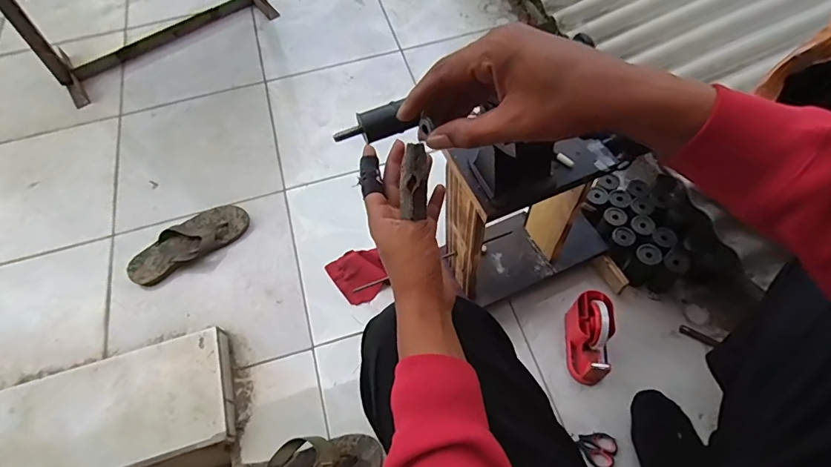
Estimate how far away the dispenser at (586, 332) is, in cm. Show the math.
Edges: (588, 290), (592, 385)
Real size: about 17.5 cm
Size in the image = sqrt((592 - 588)^2 + (385 - 290)^2) = 95 px
Focal length: about 450 px
Depth = focal length * real size / size in the image = 450 * 17.5 / 95 = 82.9 cm
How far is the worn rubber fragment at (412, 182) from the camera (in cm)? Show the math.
Edges: (417, 143), (411, 220)
Real size: about 7.3 cm
Size in the image = sqrt((417 - 411)^2 + (220 - 143)^2) = 77 px
Depth = focal length * real size / size in the image = 450 * 7.3 / 77 = 42.7 cm
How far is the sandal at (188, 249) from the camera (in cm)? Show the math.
Edges: (127, 275), (246, 211)
Real size: about 30.1 cm
Size in the image = sqrt((246 - 127)^2 + (275 - 211)^2) = 135 px
Depth = focal length * real size / size in the image = 450 * 30.1 / 135 = 100.3 cm
